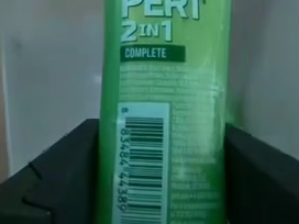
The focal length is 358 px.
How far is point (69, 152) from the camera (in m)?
0.082
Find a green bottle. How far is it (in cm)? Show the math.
Position in the image: (166, 70)
Edge pixels: (102, 84), (226, 84)
Size in the image = 226 - 102 = 124 px
Physical size ~ 3.1 cm
Distance = focal length * physical size / size in the image = 358 * 3.1 / 124 = 8.9 cm
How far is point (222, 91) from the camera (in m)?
0.090
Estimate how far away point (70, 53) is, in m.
0.211
